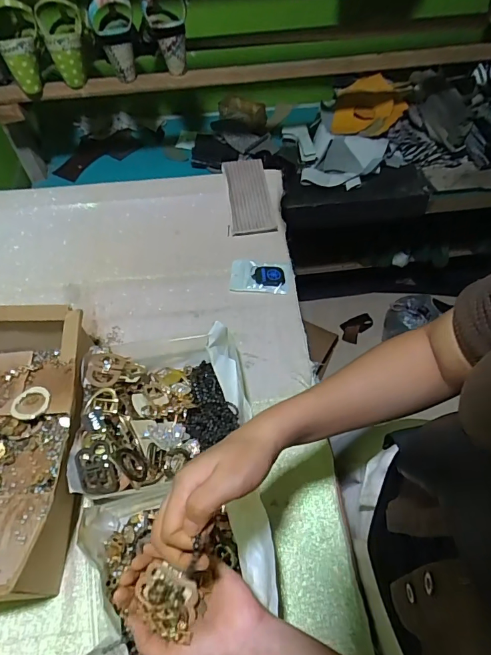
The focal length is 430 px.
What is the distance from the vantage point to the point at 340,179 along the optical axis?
38.43 inches

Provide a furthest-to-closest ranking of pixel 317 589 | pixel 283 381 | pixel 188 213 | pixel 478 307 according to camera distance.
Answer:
pixel 188 213 → pixel 283 381 → pixel 317 589 → pixel 478 307

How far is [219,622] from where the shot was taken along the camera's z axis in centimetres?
33.8

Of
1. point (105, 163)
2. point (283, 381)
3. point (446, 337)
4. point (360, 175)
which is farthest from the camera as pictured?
point (105, 163)

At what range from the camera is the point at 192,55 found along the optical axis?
941 mm

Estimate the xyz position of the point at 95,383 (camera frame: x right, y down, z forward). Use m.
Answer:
(-0.181, 0.067, 0.514)

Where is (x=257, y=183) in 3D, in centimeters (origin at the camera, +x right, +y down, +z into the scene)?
(2.3, -26.8, 79.7)

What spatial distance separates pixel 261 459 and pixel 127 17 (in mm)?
922

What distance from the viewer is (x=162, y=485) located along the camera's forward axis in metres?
0.484

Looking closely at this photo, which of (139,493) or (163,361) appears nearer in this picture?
(139,493)

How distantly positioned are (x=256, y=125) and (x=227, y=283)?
61.2cm

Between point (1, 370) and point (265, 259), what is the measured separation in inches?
17.24

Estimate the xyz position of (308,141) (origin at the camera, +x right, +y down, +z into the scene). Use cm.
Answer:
(15.5, -45.9, 105.1)

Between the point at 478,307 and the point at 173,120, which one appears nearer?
the point at 478,307

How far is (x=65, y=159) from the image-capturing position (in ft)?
3.491

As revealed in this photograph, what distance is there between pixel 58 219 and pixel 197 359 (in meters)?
0.393

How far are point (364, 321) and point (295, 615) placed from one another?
3.706 feet

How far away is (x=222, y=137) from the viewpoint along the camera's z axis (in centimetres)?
106.6

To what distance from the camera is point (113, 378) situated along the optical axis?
1.711 ft

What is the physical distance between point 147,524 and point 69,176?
0.910 m

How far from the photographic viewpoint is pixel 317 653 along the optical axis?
320mm

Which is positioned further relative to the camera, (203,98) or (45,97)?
(203,98)

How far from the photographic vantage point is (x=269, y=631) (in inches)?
12.96
